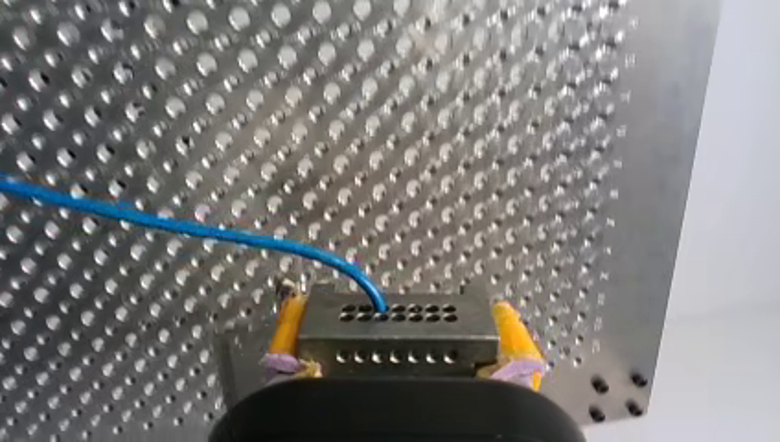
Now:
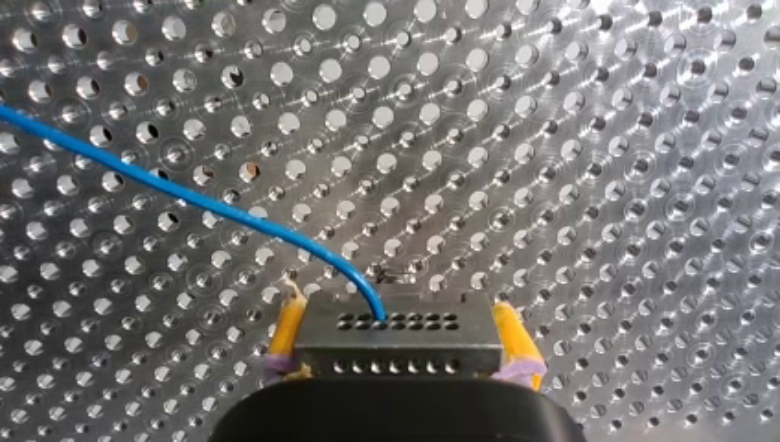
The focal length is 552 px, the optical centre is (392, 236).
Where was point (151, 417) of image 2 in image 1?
[102, 402]
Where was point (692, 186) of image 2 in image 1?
[505, 205]
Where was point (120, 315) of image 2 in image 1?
[69, 328]
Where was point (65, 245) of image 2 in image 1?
[17, 278]
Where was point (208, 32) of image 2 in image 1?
[121, 111]
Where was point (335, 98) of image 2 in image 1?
[229, 155]
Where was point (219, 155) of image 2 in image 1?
[139, 202]
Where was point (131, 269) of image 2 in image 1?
[74, 293]
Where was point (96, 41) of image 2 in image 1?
[29, 122]
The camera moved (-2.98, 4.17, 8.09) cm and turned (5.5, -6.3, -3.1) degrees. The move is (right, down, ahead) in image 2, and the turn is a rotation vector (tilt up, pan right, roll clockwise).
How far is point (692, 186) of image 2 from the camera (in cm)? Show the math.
Same point in image 1: (505, 205)
Lens distortion: small
Corrected for the turn = (505, 205) rotated by (-5.5, 6.3, 3.1) degrees = (570, 266)
Shift in x = 570 - 692 = -122 px
Pixels from centre = 570 - 392 = 178 px
Depth = (focal length * move right - pixels from centre * move ahead) / shift = (552 * (-2.98) - 178 * 8.09) / (-122) = (-1644.96 - 1440.02) / (-122) = -3084.98 / (-122) = 25.3 cm
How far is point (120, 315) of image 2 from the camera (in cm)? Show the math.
Same point in image 1: (69, 328)
Lens distortion: small
Corrected for the turn = (69, 328) rotated by (-5.5, 6.3, 3.1) degrees = (135, 361)
Shift in y = 361 - 315 = 46 px
Pixels from centre = 361 - 236 = 125 px
Depth = (focal length * move down - pixels from centre * move ahead) / shift = (552 * 4.17 - 125 * 8.09) / 46 = (2301.84 - 1011.25) / 46 = 1290.59 / 46 = 28.1 cm
